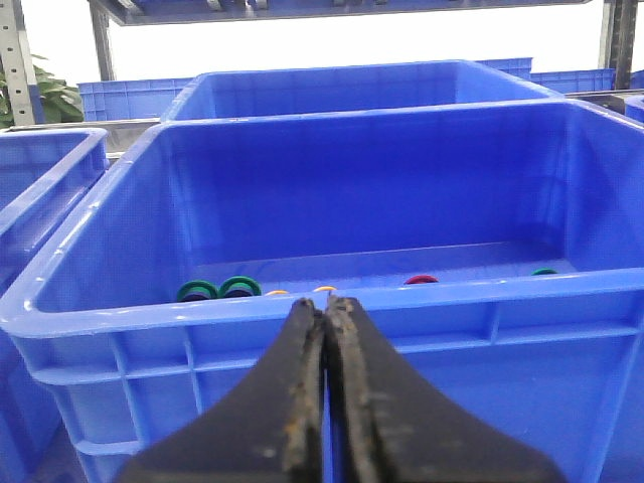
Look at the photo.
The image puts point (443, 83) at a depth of 80.8 centimeters.
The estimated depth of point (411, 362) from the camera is 22.5 centimeters.
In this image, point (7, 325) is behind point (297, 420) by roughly 13.4 centimeters.
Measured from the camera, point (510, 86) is 61.3 centimeters away.
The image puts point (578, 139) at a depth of 48.5 centimeters.
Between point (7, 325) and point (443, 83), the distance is 73.8 centimeters.
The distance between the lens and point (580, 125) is 48.0 centimeters.
